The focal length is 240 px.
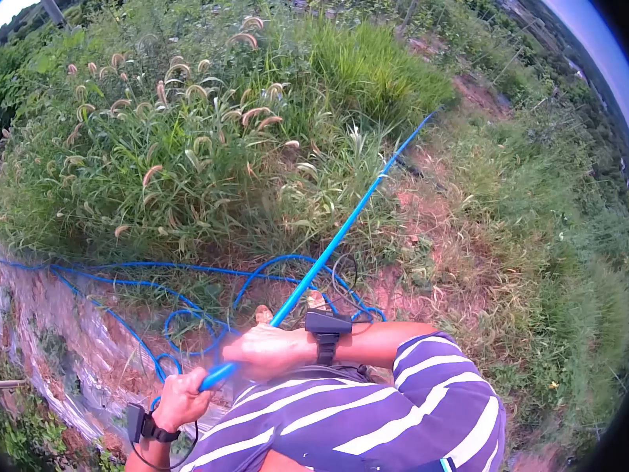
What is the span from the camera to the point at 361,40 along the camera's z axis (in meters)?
2.08

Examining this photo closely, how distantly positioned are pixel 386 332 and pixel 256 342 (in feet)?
0.67

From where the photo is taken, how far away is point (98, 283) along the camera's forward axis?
1.15 m

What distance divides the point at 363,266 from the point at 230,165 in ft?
3.02

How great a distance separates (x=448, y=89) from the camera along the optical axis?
256.4 centimetres

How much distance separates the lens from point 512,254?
54.89 inches

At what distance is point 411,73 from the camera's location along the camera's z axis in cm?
211.9

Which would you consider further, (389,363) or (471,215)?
(471,215)

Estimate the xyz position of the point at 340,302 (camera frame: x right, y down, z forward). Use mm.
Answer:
(152, 381, 1363)

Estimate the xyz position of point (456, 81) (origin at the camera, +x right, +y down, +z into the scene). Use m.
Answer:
(3.135, -3.221, 3.755)

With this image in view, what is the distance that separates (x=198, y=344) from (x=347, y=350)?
1095 mm

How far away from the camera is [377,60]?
182.6cm

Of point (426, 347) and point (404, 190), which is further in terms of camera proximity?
point (404, 190)

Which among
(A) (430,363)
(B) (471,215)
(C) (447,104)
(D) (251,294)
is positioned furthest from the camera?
(C) (447,104)

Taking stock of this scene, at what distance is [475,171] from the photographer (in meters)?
1.73

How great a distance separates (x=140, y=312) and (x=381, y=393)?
1.54 meters

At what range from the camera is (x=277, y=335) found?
1.194 feet

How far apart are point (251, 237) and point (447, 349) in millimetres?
1055

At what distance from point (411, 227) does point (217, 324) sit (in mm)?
1398

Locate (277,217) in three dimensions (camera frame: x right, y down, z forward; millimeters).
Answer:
(-196, -98, 1278)

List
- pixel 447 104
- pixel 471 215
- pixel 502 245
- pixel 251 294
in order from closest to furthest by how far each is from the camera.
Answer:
pixel 251 294 → pixel 502 245 → pixel 471 215 → pixel 447 104

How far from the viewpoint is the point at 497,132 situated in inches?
87.44

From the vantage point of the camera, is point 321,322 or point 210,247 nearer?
point 321,322
